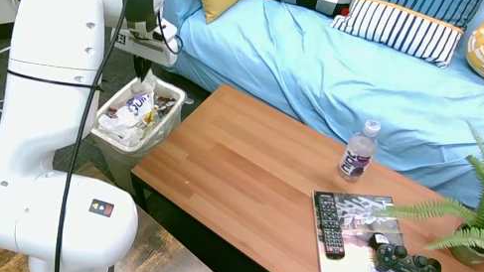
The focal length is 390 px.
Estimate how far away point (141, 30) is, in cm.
93.6
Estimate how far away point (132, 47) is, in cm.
111.1
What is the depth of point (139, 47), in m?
1.101
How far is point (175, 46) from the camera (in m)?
1.084
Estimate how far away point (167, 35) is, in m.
1.043
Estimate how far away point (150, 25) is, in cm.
92.6
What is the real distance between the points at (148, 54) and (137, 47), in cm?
3.8
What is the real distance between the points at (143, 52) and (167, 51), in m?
0.084
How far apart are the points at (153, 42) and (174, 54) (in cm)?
7.0
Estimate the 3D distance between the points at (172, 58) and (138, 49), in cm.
10.4
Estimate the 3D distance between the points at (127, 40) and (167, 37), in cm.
13.6
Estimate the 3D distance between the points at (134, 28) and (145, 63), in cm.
21.0
